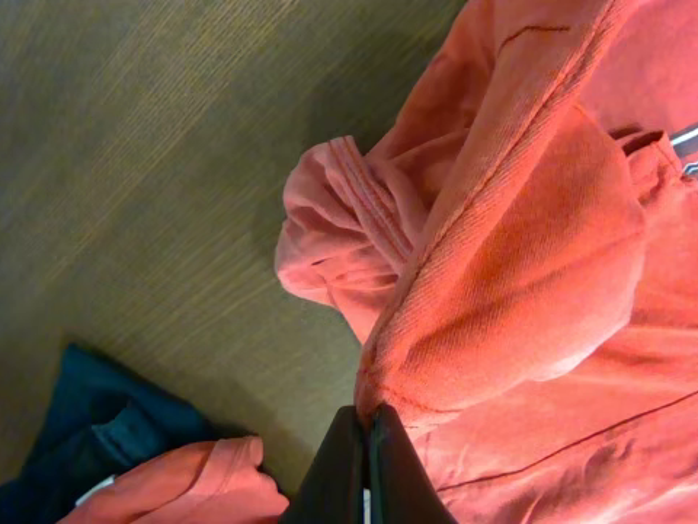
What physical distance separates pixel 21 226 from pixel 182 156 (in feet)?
0.540

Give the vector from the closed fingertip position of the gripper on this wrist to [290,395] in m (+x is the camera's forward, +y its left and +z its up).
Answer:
(0.223, 0.043, -0.055)

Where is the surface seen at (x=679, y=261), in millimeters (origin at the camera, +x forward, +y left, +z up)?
(205, -150, 0)

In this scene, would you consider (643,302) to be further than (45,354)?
No

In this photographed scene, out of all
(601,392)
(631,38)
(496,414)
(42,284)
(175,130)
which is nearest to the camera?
(631,38)

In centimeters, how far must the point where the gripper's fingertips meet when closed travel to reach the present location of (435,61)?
18.0

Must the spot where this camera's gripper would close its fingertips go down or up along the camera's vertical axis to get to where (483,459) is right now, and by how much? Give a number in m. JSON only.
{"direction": "down", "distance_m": 0.078}

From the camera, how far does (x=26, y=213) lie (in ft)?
1.171

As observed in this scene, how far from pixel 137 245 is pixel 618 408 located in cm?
30.9

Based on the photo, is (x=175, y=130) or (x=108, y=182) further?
(x=108, y=182)

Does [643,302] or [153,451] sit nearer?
[643,302]

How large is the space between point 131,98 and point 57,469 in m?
0.286

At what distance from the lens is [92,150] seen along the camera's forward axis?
317 millimetres

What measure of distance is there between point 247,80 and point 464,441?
0.773ft

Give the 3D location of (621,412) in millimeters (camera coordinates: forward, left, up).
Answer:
(234, -141, -78)

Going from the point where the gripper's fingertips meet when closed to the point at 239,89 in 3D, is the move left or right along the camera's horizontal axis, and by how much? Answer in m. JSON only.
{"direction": "left", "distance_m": 0.065}

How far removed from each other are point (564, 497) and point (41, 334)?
0.400 m

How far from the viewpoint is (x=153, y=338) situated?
13.72 inches

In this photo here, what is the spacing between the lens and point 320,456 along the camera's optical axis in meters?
0.072

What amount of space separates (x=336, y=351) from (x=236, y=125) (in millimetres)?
146

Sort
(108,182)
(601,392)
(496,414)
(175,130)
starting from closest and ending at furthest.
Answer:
1. (601,392)
2. (496,414)
3. (175,130)
4. (108,182)

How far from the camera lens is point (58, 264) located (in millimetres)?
361

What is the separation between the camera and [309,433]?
1.058 feet

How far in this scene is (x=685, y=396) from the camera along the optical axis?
22.1 cm

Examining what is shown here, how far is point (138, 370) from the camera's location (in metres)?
0.364

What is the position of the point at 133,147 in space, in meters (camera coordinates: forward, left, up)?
(0.305, 0.136, 0.072)

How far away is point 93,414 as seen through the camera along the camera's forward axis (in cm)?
36.3
